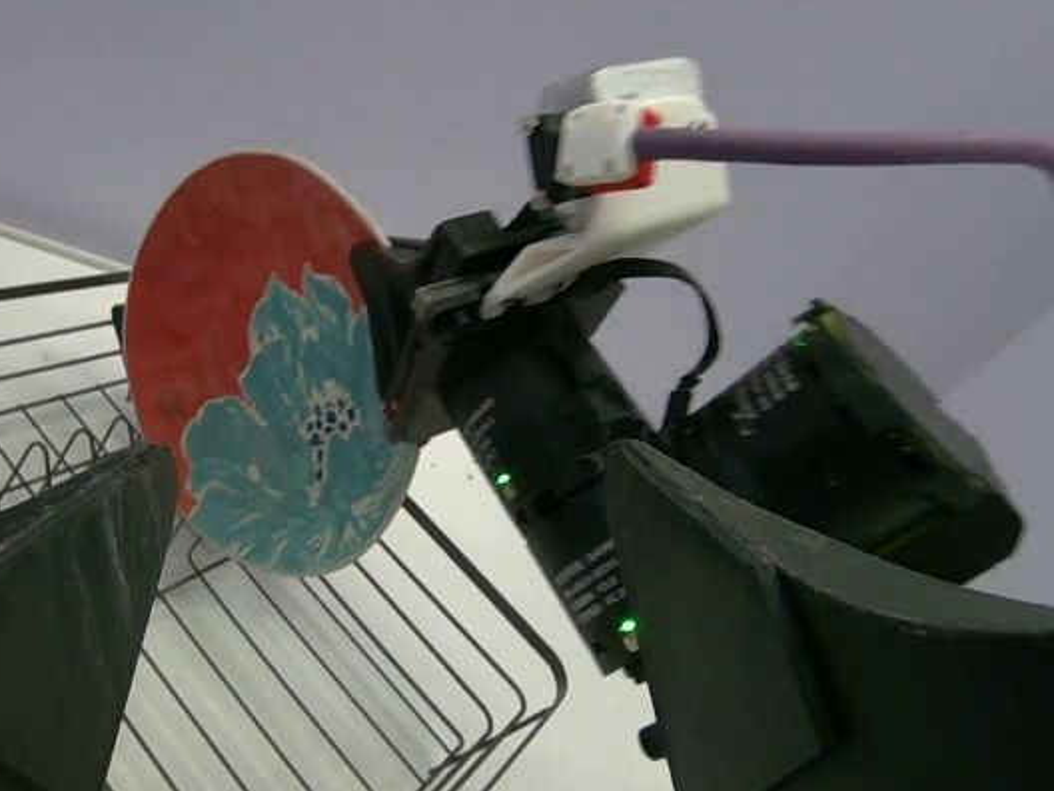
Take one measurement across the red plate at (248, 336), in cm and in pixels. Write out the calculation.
Actual size ≈ 21.0 cm
Edges: (231, 156), (298, 575)
Apparent size = √((298 − 231)² + (575 − 156)²) = 424 px
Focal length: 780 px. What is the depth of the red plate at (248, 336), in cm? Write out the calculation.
Distance from the camera = focal length × actual size ÷ apparent size = 780 × 21.0 ÷ 424 = 38.6 cm
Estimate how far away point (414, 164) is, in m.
0.714
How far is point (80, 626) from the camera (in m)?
0.109
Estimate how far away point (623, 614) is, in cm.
22.2
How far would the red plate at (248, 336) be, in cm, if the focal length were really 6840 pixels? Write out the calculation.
Distance from the camera = focal length × actual size ÷ apparent size = 6840 × 21.0 ÷ 424 = 338.8 cm
